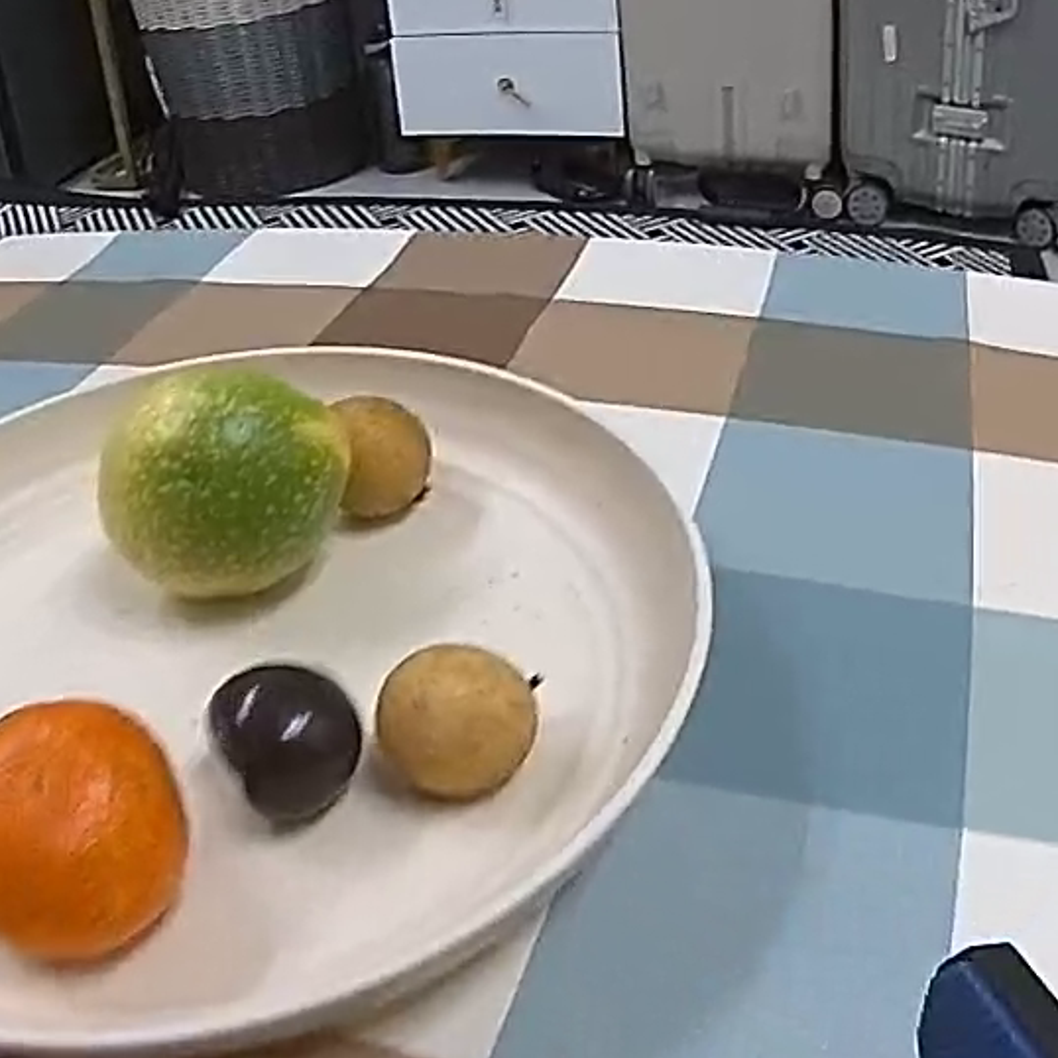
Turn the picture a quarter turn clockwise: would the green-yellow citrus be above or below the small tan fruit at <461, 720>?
above
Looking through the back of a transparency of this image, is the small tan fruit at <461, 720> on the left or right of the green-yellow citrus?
left
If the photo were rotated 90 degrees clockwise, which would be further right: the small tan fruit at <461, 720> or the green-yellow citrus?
the green-yellow citrus
